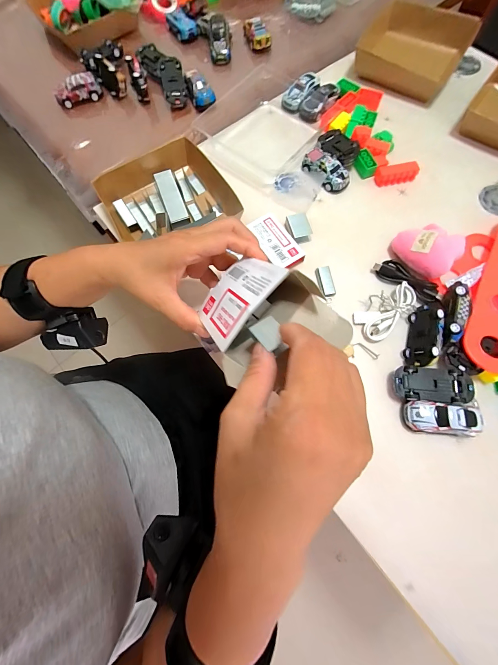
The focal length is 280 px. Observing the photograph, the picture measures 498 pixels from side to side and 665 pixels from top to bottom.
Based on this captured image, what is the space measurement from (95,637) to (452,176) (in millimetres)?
556

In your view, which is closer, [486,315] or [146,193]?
[486,315]

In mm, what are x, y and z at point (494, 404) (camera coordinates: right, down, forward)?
(235, 69, 267)

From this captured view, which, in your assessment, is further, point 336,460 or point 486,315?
point 486,315

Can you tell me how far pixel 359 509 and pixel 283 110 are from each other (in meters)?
0.49

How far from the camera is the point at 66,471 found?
219 millimetres

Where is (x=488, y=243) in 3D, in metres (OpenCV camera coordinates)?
(0.272, -0.101, 0.316)

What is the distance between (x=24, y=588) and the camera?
0.525 feet

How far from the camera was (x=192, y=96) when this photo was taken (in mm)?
380

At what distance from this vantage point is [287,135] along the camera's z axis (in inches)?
15.11

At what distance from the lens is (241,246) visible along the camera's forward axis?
8.92 inches

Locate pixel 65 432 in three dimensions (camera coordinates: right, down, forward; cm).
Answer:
(-15.5, 8.4, 23.5)

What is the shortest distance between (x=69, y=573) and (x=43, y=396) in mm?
129

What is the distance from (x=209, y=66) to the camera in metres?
0.48

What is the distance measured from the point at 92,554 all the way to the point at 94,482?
5.2 cm

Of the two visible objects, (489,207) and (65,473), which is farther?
(489,207)

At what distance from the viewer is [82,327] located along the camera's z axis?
284mm

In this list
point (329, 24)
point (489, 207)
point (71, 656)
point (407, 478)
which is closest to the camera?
point (71, 656)

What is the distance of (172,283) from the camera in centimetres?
23.3

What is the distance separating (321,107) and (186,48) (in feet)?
0.87

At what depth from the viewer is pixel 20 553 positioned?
0.17 m

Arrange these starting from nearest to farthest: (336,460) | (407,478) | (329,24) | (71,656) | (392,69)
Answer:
(336,460), (71,656), (407,478), (392,69), (329,24)

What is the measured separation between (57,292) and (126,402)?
16.8 cm
